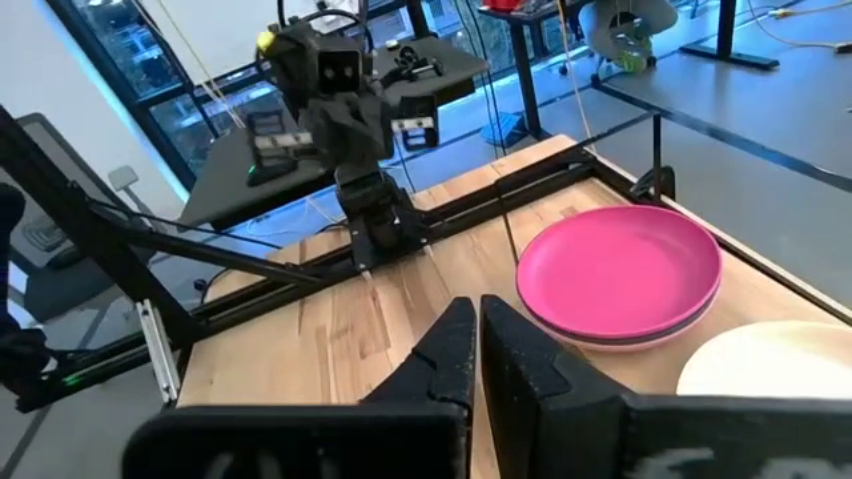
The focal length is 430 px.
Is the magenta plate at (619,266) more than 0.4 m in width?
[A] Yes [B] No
B
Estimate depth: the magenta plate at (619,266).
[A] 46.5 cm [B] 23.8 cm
A
